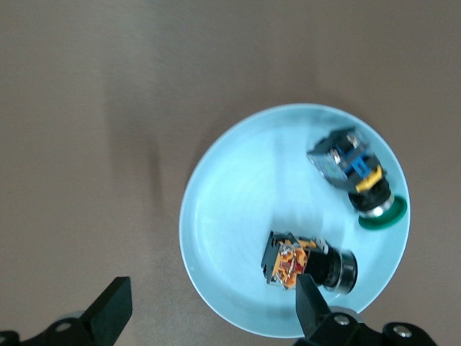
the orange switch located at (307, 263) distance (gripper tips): 78 millimetres
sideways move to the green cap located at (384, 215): 125 millimetres to the right
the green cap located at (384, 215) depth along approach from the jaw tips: 49 millimetres
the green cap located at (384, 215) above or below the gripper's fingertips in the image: above
